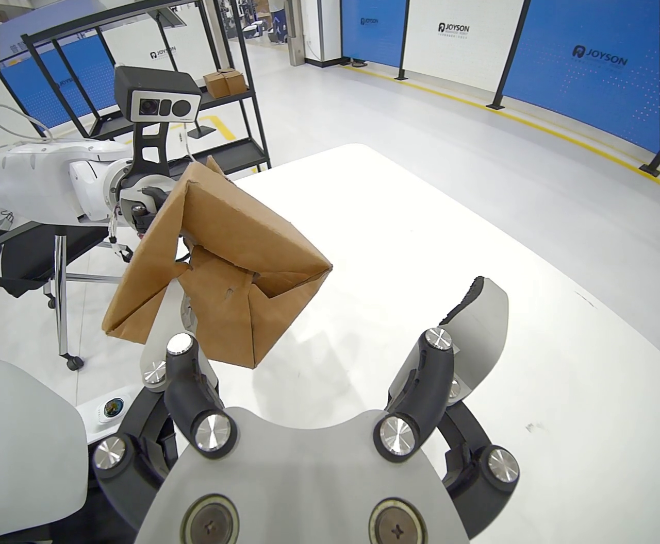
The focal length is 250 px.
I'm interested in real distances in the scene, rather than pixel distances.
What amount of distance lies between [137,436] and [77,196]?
39.3cm

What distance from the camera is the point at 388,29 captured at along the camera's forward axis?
284.3 cm

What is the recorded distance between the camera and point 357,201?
52.8 cm

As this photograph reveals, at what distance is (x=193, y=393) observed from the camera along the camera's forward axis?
0.072 metres

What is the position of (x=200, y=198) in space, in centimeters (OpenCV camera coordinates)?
(-5.4, -3.5, 12.1)

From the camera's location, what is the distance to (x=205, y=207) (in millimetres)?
124

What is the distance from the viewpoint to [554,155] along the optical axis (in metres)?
1.685

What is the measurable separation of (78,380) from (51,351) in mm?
296

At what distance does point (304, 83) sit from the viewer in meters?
3.375

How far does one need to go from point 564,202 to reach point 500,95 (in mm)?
1634

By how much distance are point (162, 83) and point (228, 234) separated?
0.640 feet

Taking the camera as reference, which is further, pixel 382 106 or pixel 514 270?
pixel 382 106

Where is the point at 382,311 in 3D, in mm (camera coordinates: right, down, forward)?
(103, 60, 361)

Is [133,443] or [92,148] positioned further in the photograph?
[92,148]

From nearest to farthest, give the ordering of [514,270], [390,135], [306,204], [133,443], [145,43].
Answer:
[133,443] < [514,270] < [306,204] < [390,135] < [145,43]

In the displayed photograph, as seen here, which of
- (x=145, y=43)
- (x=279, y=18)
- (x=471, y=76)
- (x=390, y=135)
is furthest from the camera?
(x=279, y=18)

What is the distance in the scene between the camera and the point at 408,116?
91.52 inches

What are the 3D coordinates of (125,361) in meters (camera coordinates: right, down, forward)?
(-0.796, 0.388, 1.073)

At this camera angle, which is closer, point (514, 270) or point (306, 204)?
point (514, 270)

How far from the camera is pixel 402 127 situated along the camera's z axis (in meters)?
2.194

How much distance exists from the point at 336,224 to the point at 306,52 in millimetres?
4861

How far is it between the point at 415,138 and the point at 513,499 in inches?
93.25

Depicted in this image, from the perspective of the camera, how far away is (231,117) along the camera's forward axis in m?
2.758
